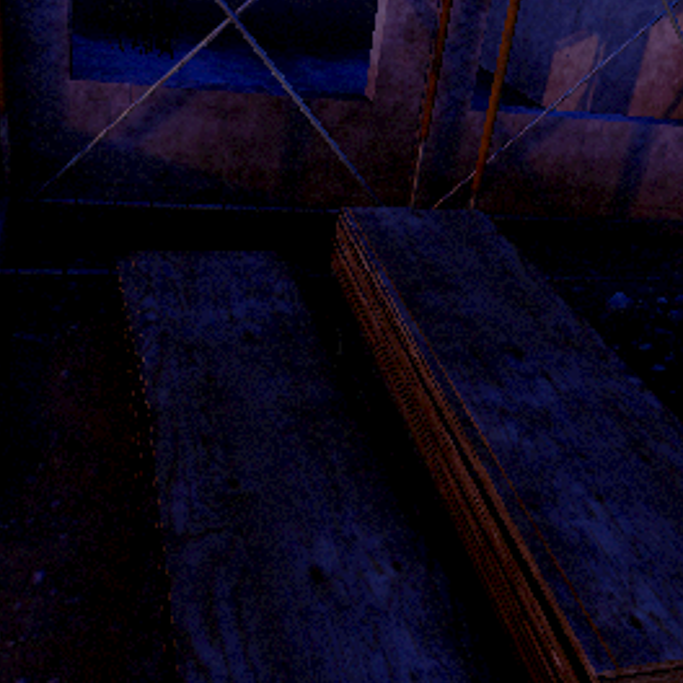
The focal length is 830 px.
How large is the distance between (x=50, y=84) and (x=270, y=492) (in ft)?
16.6

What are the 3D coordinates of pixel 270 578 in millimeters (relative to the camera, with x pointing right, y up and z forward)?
(-305, -1037, 3841)

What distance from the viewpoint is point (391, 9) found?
25.6 feet

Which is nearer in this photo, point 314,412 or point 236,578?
point 236,578

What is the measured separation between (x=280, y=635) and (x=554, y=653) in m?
1.11

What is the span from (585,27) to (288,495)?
10.6 metres

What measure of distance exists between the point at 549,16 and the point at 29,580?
12.3 meters

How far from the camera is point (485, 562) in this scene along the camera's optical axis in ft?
13.1

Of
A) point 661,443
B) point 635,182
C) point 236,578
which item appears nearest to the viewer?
point 236,578

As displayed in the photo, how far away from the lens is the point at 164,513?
4.11 m

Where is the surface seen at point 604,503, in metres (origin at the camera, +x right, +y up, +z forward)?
(1.20, -0.72, 3.81)

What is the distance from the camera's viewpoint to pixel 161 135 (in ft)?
26.3

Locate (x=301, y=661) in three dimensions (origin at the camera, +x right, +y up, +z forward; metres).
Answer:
(-0.15, -1.27, 3.49)

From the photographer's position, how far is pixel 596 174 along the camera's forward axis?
9.31 metres

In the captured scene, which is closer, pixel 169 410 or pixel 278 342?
pixel 169 410

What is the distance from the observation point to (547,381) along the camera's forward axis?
465 cm

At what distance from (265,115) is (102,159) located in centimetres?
164

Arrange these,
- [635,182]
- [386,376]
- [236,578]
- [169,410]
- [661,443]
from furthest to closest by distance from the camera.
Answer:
1. [635,182]
2. [386,376]
3. [169,410]
4. [661,443]
5. [236,578]

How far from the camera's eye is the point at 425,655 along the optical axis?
358 centimetres

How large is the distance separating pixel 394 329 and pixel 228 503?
165 cm

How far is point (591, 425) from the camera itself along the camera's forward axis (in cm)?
433

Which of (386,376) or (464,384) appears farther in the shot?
(386,376)

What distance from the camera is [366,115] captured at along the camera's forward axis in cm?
834
